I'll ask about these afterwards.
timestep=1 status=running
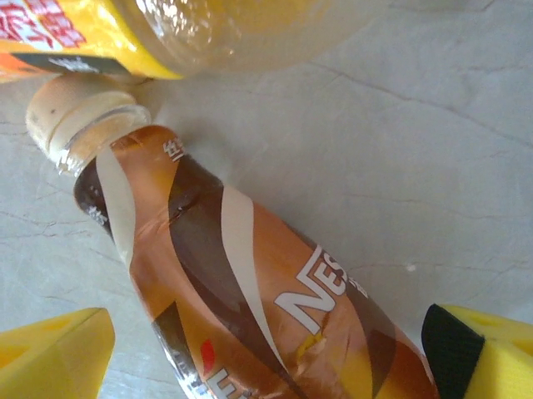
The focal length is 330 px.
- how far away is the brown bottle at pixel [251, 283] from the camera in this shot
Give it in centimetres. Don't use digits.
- eight centimetres
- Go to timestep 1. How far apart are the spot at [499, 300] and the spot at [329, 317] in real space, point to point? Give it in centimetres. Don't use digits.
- eight centimetres
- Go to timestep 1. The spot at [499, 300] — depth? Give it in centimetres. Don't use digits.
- eleven centimetres
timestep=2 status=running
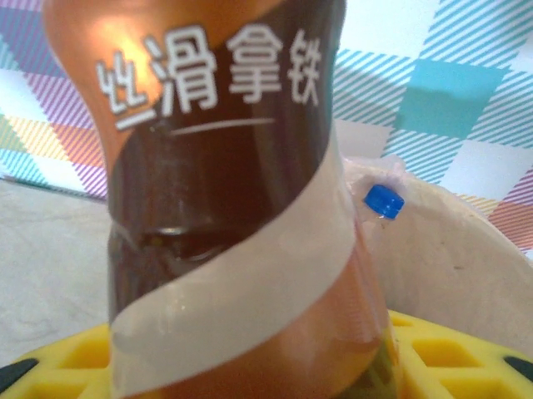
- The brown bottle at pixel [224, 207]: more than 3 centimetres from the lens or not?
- yes
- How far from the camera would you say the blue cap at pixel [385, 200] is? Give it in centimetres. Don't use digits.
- twenty-seven centimetres
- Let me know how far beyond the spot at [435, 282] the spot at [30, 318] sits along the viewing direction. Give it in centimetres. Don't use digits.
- eighteen centimetres
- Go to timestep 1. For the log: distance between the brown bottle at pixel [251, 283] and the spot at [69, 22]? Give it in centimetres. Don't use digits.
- six centimetres
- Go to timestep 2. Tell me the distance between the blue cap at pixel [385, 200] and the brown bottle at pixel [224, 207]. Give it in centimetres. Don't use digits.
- twenty-four centimetres
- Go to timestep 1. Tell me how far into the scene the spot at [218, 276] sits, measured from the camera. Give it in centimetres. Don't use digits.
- eight centimetres
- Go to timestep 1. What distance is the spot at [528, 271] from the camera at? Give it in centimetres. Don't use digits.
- eleven centimetres
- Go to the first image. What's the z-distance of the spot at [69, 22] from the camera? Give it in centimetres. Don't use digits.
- six centimetres
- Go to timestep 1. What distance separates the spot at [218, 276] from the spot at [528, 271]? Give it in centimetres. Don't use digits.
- ten centimetres
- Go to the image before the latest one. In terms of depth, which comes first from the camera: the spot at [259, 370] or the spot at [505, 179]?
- the spot at [259, 370]
